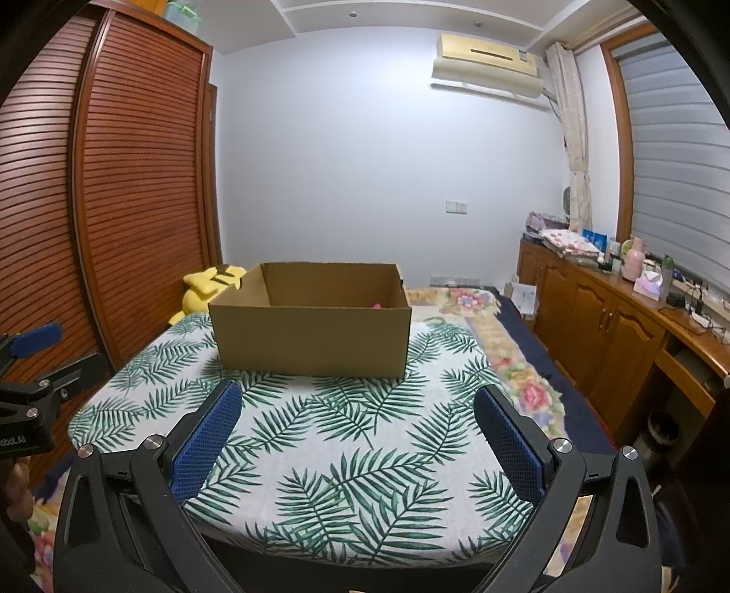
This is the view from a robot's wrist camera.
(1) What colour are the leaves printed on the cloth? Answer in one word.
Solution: Green
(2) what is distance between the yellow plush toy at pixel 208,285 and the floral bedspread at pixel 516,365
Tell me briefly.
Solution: 123.7 centimetres
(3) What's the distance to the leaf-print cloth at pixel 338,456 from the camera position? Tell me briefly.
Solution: About 29.1 centimetres.
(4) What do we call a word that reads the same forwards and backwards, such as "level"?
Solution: It is called a palindrome.
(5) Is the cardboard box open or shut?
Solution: The cardboard box is open at the top.
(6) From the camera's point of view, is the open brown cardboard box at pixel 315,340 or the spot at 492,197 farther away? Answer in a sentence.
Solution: The spot at 492,197 sits farther back.
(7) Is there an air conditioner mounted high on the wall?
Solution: Yes, there is an air conditioner mounted high on the wall.
